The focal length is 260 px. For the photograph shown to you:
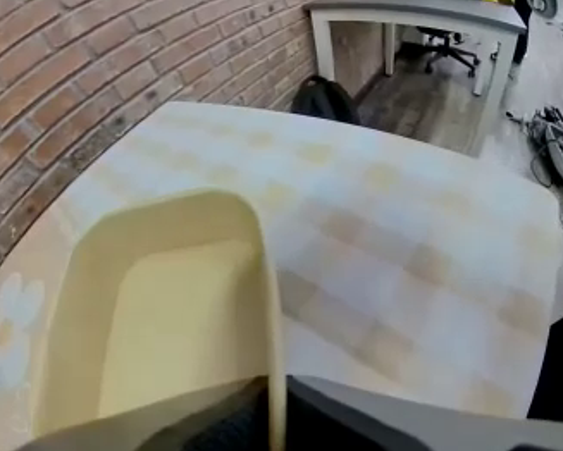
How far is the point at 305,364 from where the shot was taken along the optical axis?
15.5 cm

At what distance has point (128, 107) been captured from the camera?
54.6 centimetres

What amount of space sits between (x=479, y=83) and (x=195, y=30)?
6.941 feet

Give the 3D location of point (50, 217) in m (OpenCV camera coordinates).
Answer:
(-0.362, -0.020, 0.327)

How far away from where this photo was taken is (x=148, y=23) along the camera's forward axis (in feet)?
1.649

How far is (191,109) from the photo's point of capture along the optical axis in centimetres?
41.9

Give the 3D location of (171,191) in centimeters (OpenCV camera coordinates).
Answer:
(-12.9, -4.1, 29.1)

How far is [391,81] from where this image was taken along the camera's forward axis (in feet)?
6.194

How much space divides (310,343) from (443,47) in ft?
9.201

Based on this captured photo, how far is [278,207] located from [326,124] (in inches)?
5.42

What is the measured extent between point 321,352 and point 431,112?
1907 millimetres

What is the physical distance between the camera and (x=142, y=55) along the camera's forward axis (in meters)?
0.524

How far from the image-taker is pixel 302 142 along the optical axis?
29.7cm

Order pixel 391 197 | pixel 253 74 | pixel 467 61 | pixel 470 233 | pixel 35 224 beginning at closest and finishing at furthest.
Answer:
pixel 470 233
pixel 391 197
pixel 35 224
pixel 253 74
pixel 467 61

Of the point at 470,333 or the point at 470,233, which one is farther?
the point at 470,233

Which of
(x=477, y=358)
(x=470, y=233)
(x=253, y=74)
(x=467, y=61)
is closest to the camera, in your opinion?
(x=477, y=358)

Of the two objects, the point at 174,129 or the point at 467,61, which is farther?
the point at 467,61

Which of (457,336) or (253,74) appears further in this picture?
(253,74)

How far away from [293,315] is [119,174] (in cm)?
33.1

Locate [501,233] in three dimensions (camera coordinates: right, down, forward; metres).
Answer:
(0.183, 0.003, 0.182)

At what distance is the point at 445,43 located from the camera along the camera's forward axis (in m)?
1.886

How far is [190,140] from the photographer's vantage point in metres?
0.354

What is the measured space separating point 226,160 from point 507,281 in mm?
298
